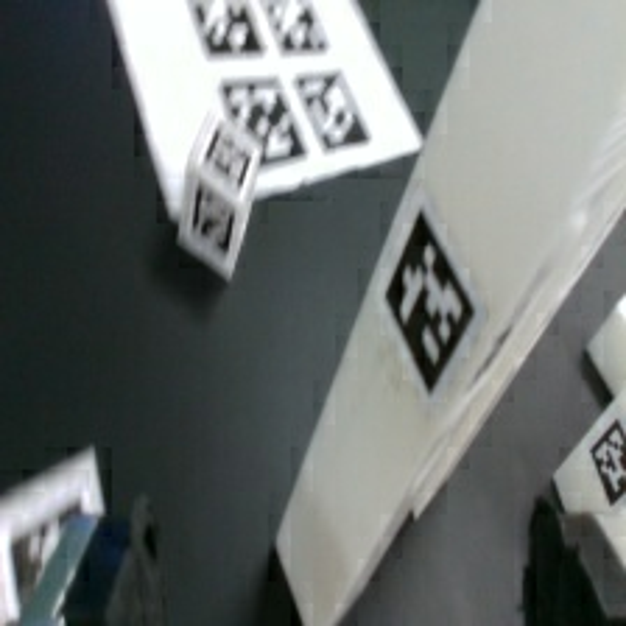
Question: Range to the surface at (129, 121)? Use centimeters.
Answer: around 25.2 cm

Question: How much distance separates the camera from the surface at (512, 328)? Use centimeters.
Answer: around 11.4 cm

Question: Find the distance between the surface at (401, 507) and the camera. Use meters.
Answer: around 0.141 m

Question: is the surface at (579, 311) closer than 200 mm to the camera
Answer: no

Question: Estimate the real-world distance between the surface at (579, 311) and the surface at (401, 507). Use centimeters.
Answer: around 28.0 cm

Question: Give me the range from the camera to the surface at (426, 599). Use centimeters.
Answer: around 20.8 cm

